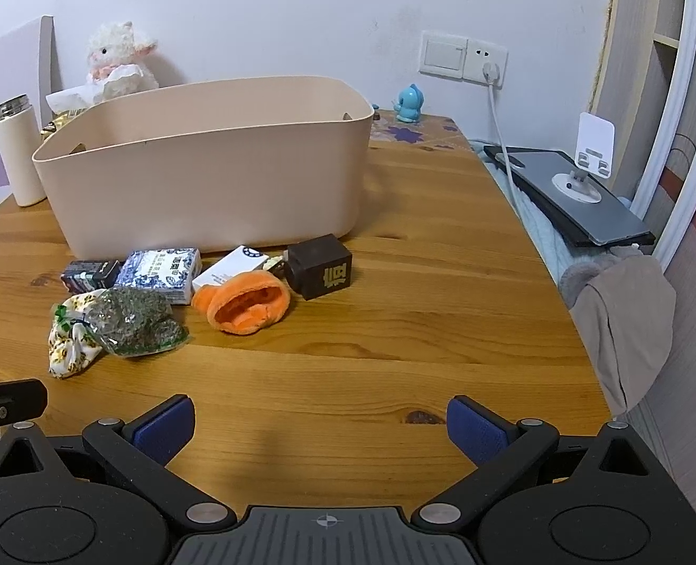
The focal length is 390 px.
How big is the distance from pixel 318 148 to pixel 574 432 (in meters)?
0.270

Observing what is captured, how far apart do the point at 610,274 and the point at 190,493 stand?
578 mm

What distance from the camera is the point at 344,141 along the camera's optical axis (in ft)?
0.934

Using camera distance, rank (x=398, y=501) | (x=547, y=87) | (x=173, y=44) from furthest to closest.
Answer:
1. (x=547, y=87)
2. (x=173, y=44)
3. (x=398, y=501)

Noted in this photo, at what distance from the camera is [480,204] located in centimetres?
44.6

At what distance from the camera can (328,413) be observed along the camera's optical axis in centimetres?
22.6

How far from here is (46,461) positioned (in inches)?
2.22

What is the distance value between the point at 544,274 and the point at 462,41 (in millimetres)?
537

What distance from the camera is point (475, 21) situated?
60.8 cm

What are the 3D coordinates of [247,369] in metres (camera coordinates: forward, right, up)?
(0.246, -0.065, -0.056)

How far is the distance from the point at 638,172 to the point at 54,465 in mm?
1053

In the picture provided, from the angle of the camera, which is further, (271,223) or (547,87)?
(547,87)

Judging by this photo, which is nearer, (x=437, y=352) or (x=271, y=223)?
(x=437, y=352)

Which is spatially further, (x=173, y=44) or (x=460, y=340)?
(x=173, y=44)

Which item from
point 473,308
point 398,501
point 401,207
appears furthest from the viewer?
point 401,207

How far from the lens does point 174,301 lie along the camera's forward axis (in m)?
0.281

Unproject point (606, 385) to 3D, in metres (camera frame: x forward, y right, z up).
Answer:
(0.458, 0.368, -0.139)

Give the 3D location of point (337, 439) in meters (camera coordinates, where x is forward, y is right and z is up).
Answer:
(0.213, -0.005, -0.089)

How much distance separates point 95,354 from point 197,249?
0.120 m

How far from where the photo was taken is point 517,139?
762 mm

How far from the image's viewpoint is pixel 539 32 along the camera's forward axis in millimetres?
604

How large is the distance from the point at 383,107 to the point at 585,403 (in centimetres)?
66.7

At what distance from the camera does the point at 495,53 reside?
0.642m
